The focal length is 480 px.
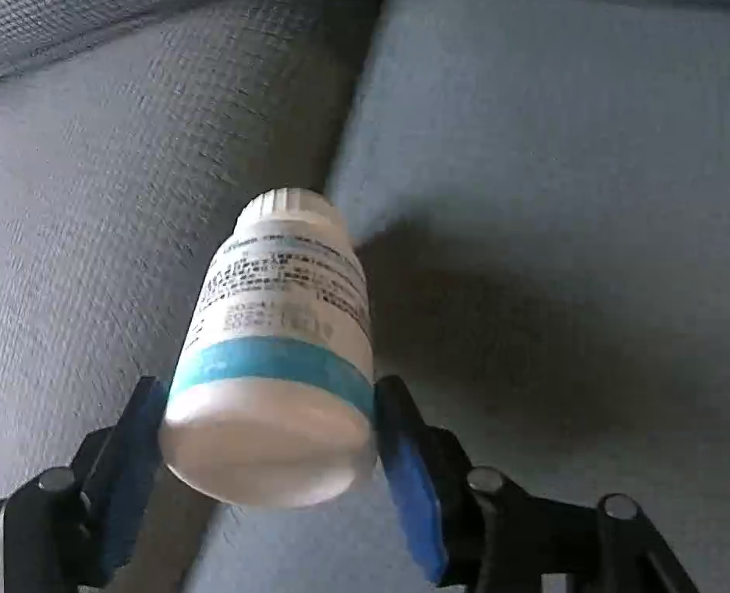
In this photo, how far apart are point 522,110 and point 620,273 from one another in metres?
0.070

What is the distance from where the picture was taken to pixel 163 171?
210mm

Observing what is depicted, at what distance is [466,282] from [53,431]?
22.0 centimetres

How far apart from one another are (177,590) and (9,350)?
177 millimetres

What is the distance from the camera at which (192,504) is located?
0.627 feet

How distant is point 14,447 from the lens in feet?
0.727

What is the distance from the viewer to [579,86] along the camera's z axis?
0.155 metres

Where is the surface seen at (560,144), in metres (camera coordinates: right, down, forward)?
(0.072, -0.052, 0.156)

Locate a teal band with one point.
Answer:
[274,358]

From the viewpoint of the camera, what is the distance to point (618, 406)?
0.135 m

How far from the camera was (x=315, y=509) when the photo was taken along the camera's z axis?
169 millimetres

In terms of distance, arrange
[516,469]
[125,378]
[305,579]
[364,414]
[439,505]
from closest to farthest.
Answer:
1. [439,505]
2. [364,414]
3. [516,469]
4. [305,579]
5. [125,378]

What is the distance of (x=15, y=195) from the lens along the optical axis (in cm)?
25.8

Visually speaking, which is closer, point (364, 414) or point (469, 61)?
point (364, 414)

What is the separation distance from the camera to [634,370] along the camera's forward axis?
0.135 metres

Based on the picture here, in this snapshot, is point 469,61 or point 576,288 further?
point 469,61

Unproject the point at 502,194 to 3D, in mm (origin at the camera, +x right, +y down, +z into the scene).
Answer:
(50, -35, 163)

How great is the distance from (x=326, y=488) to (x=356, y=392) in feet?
0.088
